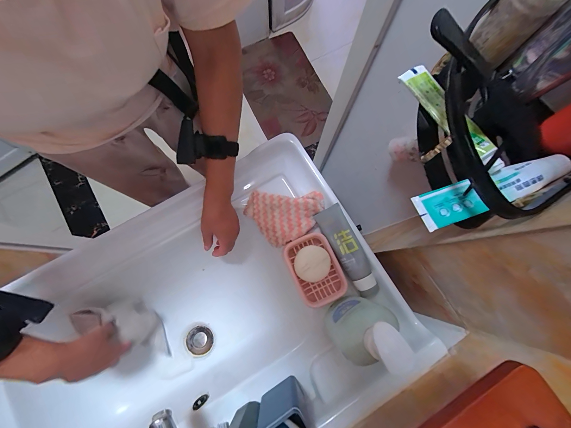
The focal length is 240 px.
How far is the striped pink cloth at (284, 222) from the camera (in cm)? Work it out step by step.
Edge pixels: (243, 210), (323, 209)
Actual span ≈ 15.7 cm
Span in the image = √((323 - 243)² + (210 - 209)²) = 80 px
Depth = focal length · actual span / span in the image = 240 · 15.7 / 80 = 47.1 cm
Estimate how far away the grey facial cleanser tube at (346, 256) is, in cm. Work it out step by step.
Edge pixels: (325, 208), (373, 296)
Actual span ≈ 17.8 cm
Span in the image = √((373 - 325)² + (296 - 208)²) = 100 px
Depth = focal length · actual span / span in the image = 240 · 17.8 / 100 = 42.7 cm
